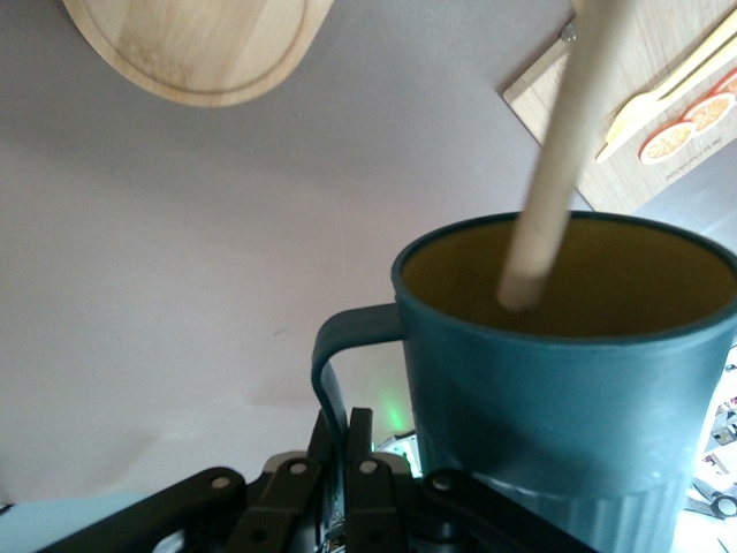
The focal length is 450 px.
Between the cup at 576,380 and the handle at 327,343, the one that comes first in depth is the cup.
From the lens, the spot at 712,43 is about 396 mm away.
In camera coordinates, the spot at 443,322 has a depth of 92 mm.
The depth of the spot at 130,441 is 638 mm.
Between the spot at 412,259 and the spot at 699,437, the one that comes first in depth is the spot at 699,437.
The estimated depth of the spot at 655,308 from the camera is 117 mm.
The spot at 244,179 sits 362 mm from the camera.
